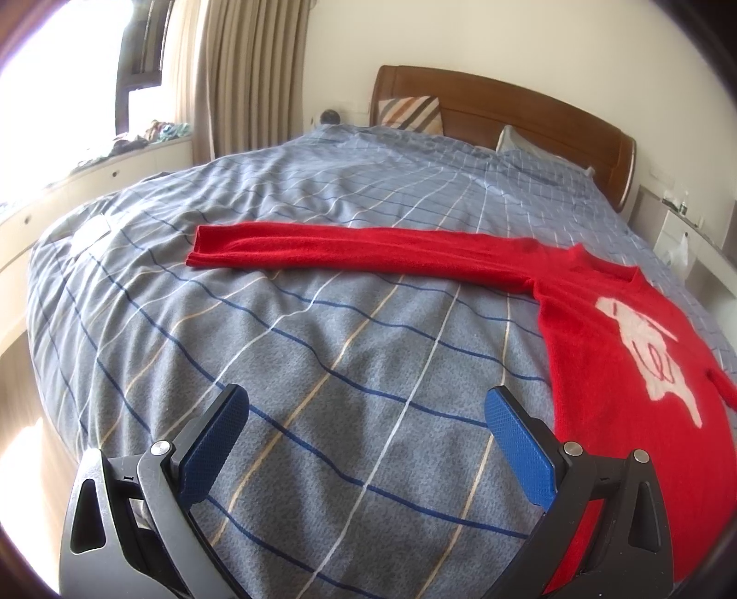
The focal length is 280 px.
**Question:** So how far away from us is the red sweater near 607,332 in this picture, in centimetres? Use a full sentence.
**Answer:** The distance from the camera to the red sweater near 607,332 is 19.6cm.

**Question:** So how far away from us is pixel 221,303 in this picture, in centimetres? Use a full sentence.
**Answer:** The distance from the camera to pixel 221,303 is 18.2cm.

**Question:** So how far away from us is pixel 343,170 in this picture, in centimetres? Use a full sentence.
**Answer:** The distance from the camera to pixel 343,170 is 51.8cm.

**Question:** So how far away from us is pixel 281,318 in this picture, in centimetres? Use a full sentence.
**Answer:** The distance from the camera to pixel 281,318 is 18.2cm.

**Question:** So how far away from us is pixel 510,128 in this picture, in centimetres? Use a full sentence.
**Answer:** The distance from the camera to pixel 510,128 is 120.5cm.

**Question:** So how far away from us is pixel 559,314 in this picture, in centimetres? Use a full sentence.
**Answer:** The distance from the camera to pixel 559,314 is 20.6cm.

